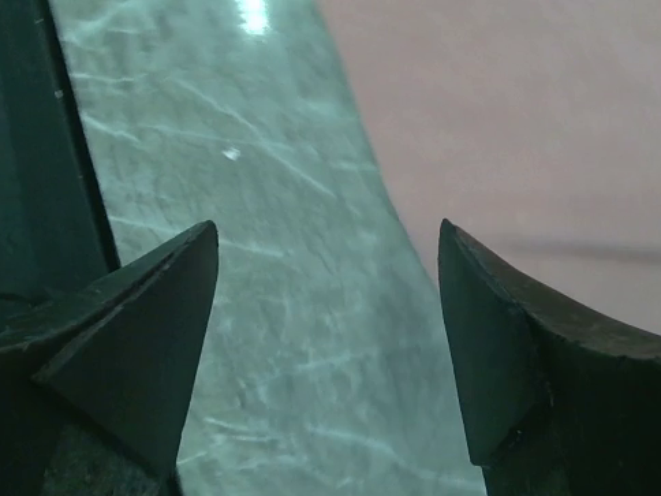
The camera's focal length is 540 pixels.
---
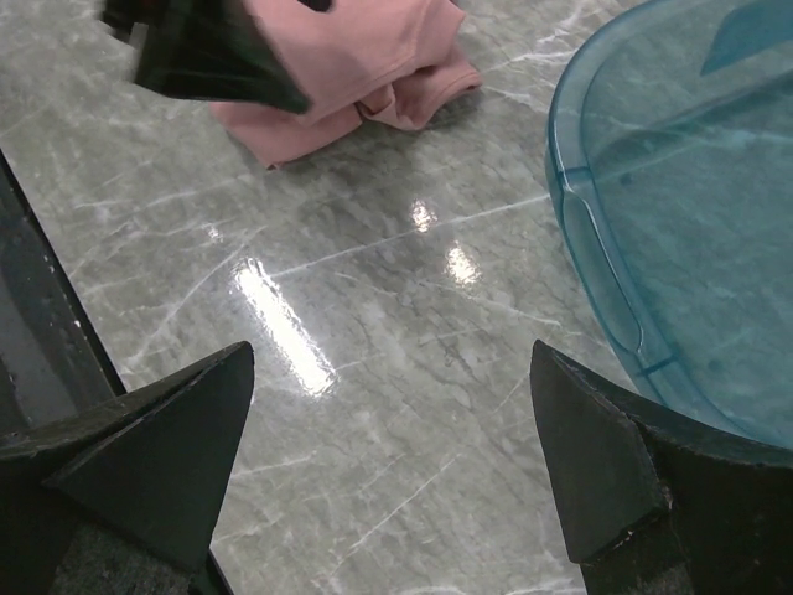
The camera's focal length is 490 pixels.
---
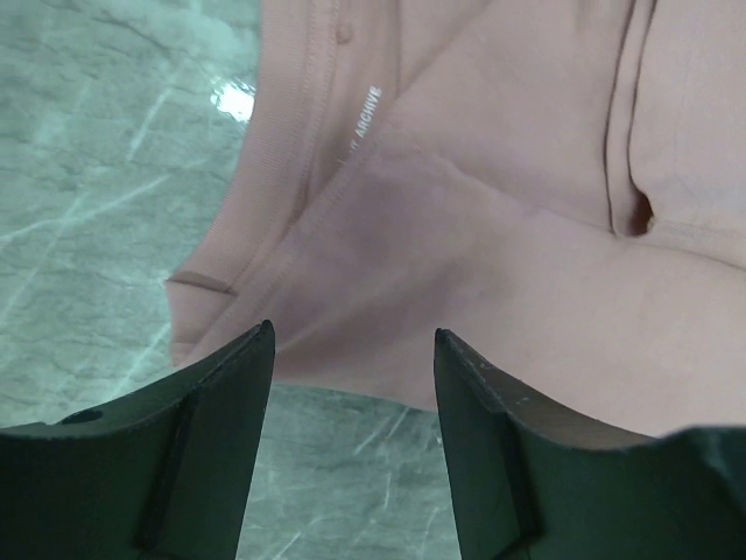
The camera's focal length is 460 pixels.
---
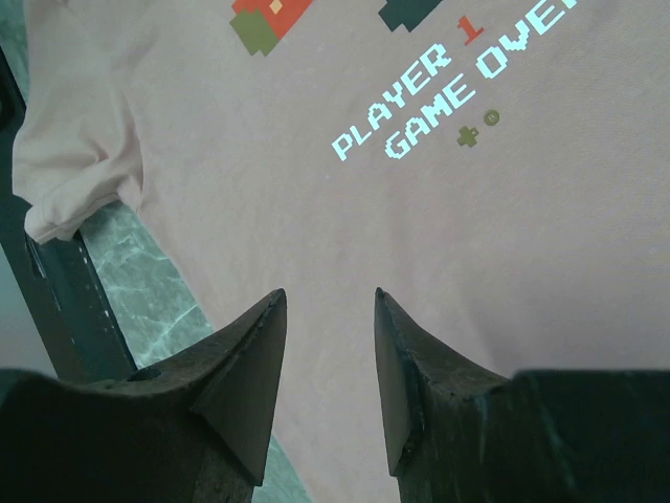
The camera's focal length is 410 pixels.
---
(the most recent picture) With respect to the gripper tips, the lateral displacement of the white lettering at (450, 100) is 2 inches right.
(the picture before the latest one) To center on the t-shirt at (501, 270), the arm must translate right.
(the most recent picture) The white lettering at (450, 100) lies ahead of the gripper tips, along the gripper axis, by 4 inches.
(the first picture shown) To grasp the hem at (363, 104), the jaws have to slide right.
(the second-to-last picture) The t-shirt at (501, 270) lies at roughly 7 inches from the camera.
